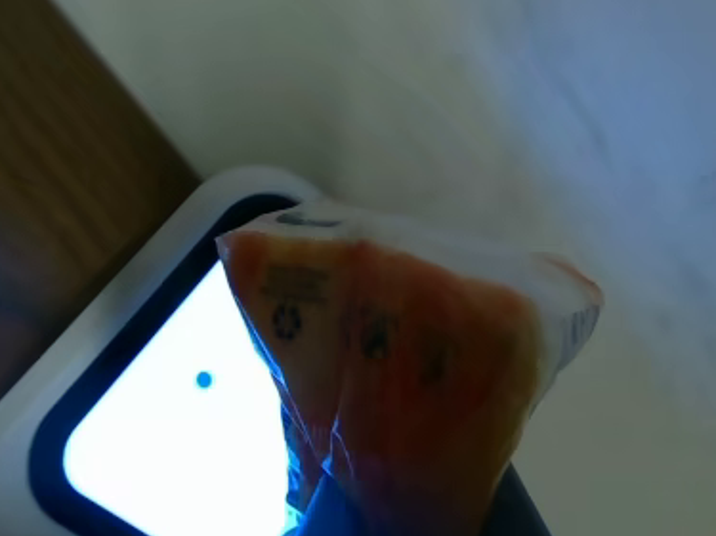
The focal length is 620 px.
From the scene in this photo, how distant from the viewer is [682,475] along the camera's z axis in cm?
22.9

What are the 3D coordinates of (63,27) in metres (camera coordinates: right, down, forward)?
(-0.102, -0.084, 0.223)

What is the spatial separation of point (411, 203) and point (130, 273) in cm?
10.4

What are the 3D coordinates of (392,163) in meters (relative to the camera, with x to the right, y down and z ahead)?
(0.012, -0.034, 0.203)

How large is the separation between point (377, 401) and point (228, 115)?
6.54 inches

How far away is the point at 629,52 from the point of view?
6.01 inches

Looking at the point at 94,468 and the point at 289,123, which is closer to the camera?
the point at 94,468

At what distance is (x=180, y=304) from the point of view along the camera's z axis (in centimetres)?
13.6

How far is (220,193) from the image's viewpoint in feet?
0.47

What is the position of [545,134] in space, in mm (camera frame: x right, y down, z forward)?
(54, -38, 175)

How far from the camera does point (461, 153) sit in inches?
7.49

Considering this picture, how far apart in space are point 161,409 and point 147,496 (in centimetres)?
1.8

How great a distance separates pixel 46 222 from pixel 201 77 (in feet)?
0.23

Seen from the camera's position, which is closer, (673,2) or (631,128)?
(673,2)

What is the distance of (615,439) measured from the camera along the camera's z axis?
9.17 inches

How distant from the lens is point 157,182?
0.23 metres

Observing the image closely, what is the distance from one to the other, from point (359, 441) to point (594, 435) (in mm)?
188

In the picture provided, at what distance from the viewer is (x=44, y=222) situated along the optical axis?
7.90 inches

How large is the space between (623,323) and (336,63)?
0.410 feet

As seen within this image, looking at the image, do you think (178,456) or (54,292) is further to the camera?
(54,292)

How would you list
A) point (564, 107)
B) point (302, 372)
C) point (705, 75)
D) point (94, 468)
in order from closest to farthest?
point (302, 372)
point (94, 468)
point (705, 75)
point (564, 107)

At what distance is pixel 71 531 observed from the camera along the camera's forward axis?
0.12 metres

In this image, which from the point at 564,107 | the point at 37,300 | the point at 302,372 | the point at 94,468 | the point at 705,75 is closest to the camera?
the point at 302,372
